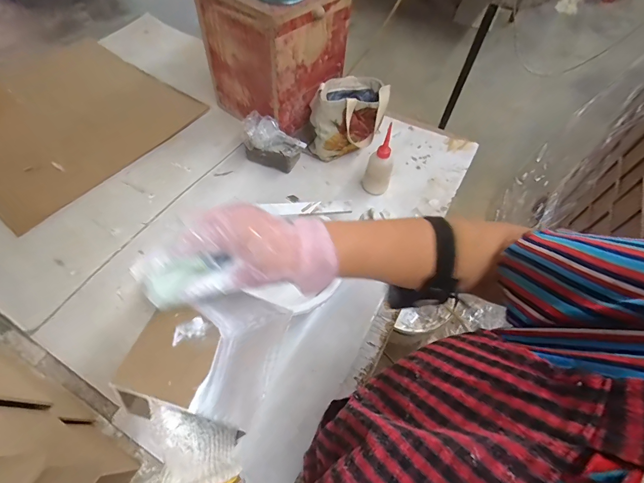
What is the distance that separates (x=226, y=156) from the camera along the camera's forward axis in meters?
0.838

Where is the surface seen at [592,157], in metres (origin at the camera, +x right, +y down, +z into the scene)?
(0.946, -0.295, 1.162)

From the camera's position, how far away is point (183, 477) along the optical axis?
26.1cm

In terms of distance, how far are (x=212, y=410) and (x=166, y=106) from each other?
873 millimetres

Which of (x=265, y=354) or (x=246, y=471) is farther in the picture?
(x=246, y=471)

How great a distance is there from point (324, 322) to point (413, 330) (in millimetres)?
512

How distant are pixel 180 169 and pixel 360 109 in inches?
18.03

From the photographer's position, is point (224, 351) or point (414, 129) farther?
point (414, 129)

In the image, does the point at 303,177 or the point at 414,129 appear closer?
the point at 303,177

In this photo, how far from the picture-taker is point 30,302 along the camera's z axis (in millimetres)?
623

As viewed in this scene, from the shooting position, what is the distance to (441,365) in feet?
0.859

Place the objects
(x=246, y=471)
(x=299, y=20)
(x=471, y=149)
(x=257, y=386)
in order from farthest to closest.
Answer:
(x=471, y=149) > (x=299, y=20) > (x=246, y=471) > (x=257, y=386)

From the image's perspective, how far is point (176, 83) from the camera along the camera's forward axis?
983 millimetres

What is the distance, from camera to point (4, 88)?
95.2cm

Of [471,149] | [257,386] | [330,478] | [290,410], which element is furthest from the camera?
[471,149]

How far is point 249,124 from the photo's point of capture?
0.768 m

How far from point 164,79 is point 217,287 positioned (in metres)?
0.970

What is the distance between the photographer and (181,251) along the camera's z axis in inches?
10.00

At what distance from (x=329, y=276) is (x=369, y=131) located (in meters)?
0.630

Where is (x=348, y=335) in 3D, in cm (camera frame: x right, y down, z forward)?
(4.9, 17.5, 61.6)

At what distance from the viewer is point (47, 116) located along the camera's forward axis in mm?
885

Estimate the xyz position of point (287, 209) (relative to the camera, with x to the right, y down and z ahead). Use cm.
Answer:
(-6.8, -6.2, 64.5)

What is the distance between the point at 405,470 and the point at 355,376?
393 millimetres
